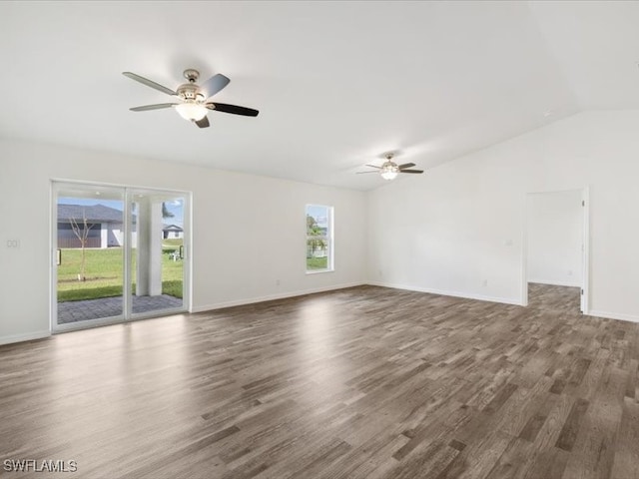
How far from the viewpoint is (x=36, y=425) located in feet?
7.70

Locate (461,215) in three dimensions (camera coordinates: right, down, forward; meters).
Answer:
(3.23, -0.56, 7.25)

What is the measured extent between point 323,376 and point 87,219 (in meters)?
4.38

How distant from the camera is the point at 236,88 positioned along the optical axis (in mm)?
3576

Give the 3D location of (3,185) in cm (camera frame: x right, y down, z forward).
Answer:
(-409, -70, 412)

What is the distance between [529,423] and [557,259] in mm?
8253

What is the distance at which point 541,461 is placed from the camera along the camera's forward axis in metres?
1.97

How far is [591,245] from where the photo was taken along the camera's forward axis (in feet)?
18.2

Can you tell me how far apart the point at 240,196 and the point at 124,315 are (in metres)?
2.91

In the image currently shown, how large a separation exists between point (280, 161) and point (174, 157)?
1.83m

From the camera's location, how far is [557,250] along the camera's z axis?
8820 mm

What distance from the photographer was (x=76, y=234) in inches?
190

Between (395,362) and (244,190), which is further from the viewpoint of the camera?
(244,190)

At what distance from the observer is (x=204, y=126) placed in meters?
3.47

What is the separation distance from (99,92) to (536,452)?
4.91 metres

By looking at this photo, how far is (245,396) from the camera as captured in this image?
2770 millimetres

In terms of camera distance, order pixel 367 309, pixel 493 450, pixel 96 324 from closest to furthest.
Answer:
pixel 493 450 < pixel 96 324 < pixel 367 309

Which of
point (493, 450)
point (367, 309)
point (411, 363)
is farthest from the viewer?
point (367, 309)

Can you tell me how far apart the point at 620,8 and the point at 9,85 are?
580cm

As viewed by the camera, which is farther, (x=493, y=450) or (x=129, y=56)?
(x=129, y=56)

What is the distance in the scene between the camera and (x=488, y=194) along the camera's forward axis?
682cm

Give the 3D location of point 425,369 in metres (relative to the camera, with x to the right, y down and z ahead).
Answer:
(1.11, 1.36, 3.32)

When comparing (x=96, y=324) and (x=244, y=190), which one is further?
(x=244, y=190)
